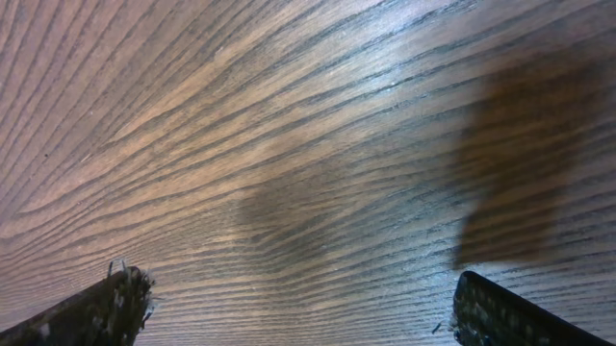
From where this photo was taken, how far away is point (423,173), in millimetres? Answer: 101 millimetres
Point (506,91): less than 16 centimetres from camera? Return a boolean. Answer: true
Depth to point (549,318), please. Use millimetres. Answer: 65 millimetres
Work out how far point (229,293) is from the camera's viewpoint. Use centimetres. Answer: 16.1 centimetres
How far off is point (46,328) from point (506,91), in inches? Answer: 4.7 inches
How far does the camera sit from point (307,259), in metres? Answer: 0.132 metres
